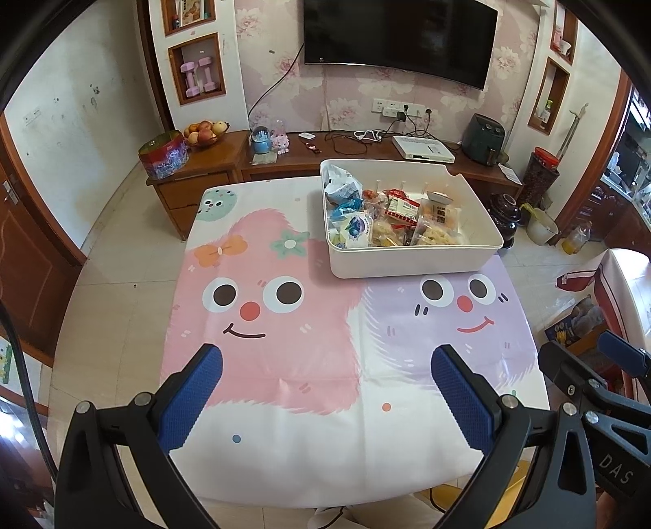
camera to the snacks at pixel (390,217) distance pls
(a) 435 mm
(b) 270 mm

a

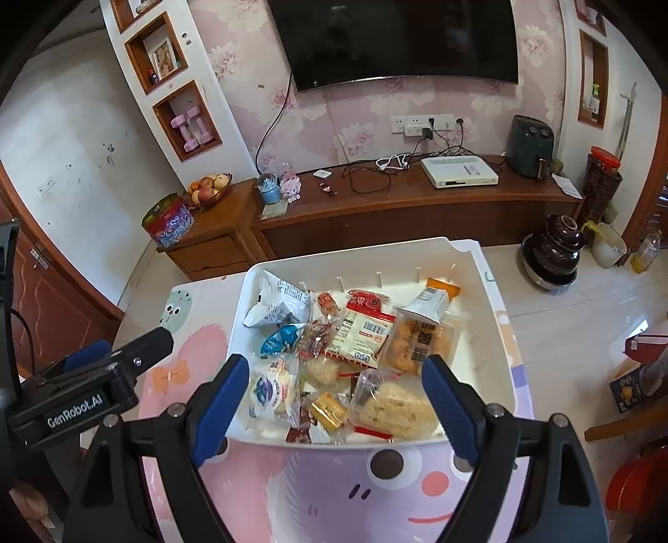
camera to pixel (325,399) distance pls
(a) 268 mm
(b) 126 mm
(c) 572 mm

a

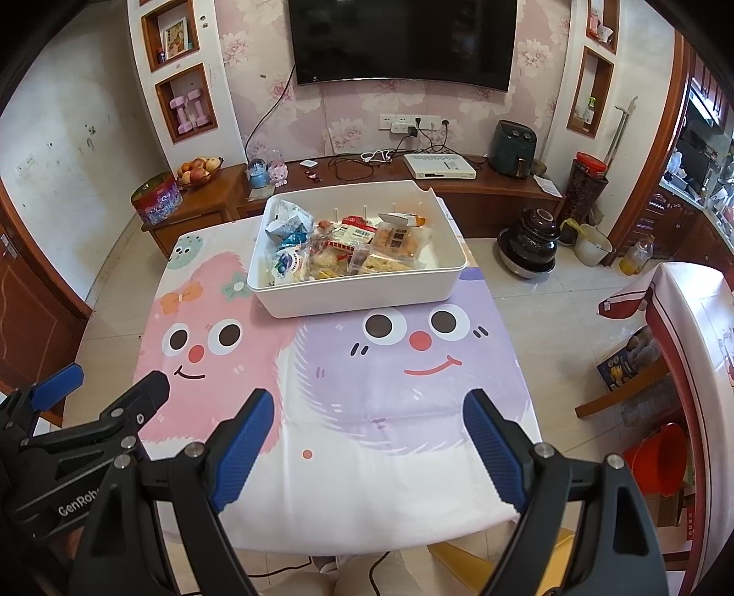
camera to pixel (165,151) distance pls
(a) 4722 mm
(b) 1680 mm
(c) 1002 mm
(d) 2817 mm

c

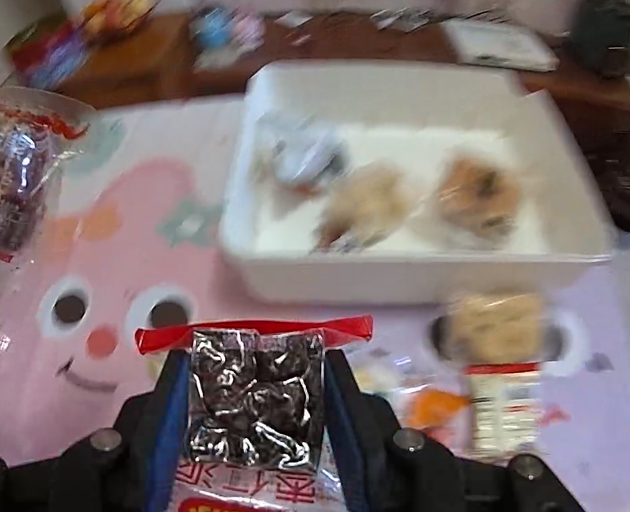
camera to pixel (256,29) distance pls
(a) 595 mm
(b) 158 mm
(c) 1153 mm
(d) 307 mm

c

